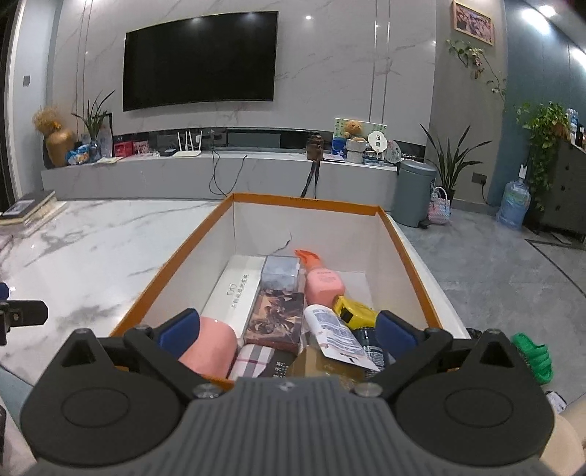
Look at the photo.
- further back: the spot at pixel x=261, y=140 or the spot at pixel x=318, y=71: the spot at pixel x=261, y=140
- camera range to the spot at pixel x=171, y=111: 1.81m
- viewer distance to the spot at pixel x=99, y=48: 1.47m
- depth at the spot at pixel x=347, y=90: 1.72m
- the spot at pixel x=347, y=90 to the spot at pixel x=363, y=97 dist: 0.13m
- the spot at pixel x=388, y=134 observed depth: 1.86m
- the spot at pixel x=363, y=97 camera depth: 1.74m
